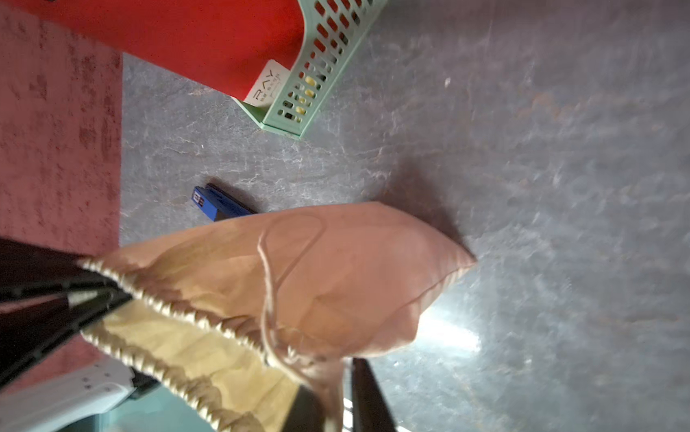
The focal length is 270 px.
how far away is the spot at <535, 278> from the camera in this shot
(Unit: m) Answer in JSON.
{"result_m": 0.314}
closest to cam between the spot at <14, 141> and the spot at <130, 397>? Answer in JSON.
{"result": "spot at <130, 397>"}
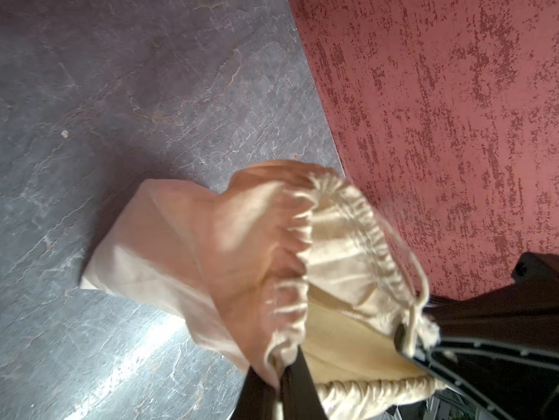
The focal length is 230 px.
how far away is the spot at <2, 52> from the camera in this shot
(Unit: m) Answer in JSON.
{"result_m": 0.223}
closest to cam between the spot at <61, 89> and the spot at <457, 57>? Answer in JSON.
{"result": "spot at <61, 89>"}
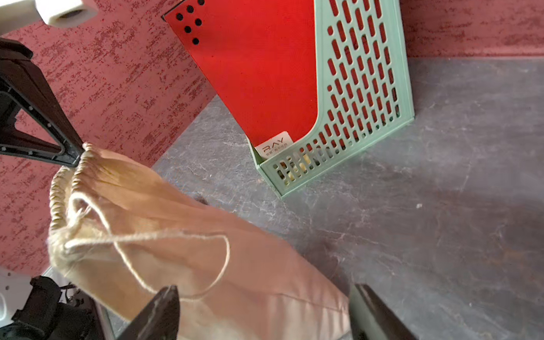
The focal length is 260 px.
how far away is the spot at <12, 207> from the camera in this shot
(Unit: m) Answer in JSON.
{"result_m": 0.609}
closest to cam between the spot at <11, 62> and the spot at <319, 23>? Answer in JSON.
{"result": "spot at <11, 62>"}
